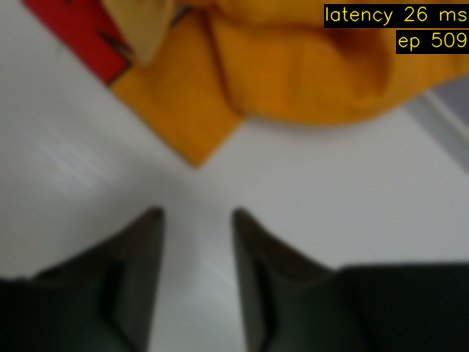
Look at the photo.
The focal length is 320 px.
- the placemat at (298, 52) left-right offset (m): 0.06 to the right
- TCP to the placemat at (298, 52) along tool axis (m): 0.09
